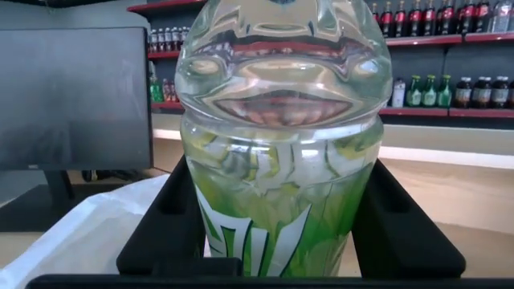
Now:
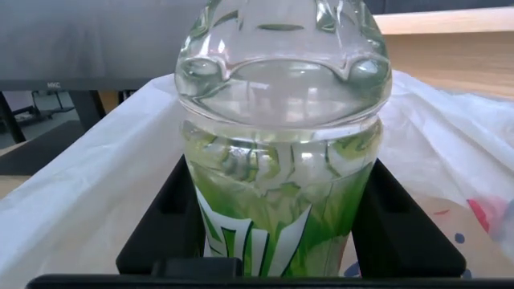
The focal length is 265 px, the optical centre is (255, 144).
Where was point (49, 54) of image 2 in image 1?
[32, 148]
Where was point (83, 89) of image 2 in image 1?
[55, 169]
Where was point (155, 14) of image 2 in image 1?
[107, 126]
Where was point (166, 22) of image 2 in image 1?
[114, 131]
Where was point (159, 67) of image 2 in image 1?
[109, 157]
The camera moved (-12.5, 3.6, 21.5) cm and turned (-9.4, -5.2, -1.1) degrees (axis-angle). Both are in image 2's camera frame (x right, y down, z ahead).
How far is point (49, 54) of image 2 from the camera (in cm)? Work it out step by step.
In image 1: (32, 148)
Lens distortion: small
Corrected for the turn = (32, 148) rotated by (9.4, 5.2, 1.1) degrees = (68, 102)
Disparity in y = 102 − 54 = 48 px
Pixels from centre = 102 − 144 = -42 px
Depth = (focal length × move down − pixels from centre × move ahead) / disparity = (265 × 3.6 − (-42) × 21.5) / 48 = (954 − (-903)) / 48 = 1857 / 48 = 38.7 cm
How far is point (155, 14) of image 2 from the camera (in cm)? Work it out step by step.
In image 1: (107, 126)
Lens distortion: small
Corrected for the turn = (107, 126) rotated by (9.4, 5.2, 1.1) degrees = (135, 81)
Disparity in y = 81 − 14 = 67 px
Pixels from centre = 81 − 144 = -63 px
Depth = (focal length × move down − pixels from centre × move ahead) / disparity = (265 × 3.6 − (-63) × 21.5) / 67 = (954 − (-1354.5)) / 67 = 2308.5 / 67 = 34.5 cm
